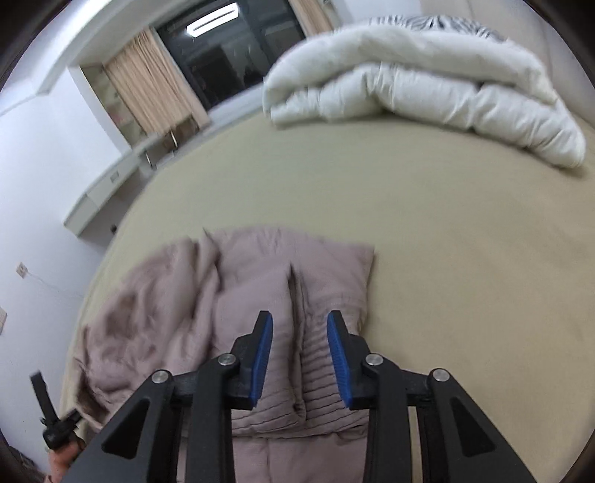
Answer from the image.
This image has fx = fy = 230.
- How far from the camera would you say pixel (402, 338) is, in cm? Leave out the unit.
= 15.3
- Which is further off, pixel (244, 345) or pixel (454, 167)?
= pixel (454, 167)
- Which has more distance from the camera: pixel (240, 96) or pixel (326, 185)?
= pixel (240, 96)
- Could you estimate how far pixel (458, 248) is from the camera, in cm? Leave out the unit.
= 18.0
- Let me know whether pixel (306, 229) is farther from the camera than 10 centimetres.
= Yes
